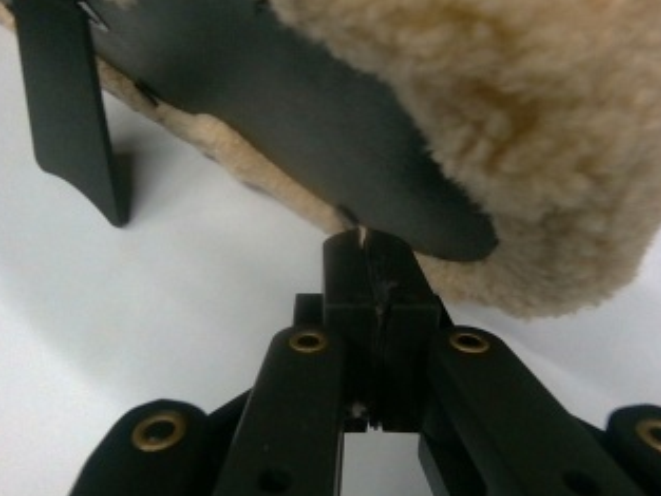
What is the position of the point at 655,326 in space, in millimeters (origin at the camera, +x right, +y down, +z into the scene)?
(103, 25, 147)

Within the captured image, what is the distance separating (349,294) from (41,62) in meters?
0.136

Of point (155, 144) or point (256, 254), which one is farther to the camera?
point (155, 144)

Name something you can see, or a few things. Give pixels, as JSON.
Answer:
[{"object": "black strap", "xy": [292, 112]}]

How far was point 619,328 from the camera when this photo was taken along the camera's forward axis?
0.146m

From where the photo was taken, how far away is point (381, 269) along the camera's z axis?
0.087m

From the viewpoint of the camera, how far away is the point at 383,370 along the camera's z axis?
0.266 ft

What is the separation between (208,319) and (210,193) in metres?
0.050

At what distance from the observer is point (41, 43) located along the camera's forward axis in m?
0.141

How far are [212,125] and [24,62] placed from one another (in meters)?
0.066

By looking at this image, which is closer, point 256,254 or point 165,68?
point 165,68

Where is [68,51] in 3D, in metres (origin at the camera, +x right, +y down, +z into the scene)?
(-0.079, -0.059, 0.136)

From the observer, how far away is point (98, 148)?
0.148 metres

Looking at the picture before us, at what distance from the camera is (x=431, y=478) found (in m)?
0.074

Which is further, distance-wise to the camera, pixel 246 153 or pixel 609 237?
pixel 246 153

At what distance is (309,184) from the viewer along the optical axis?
0.495 feet

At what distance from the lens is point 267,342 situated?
143 millimetres

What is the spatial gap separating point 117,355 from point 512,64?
136 millimetres
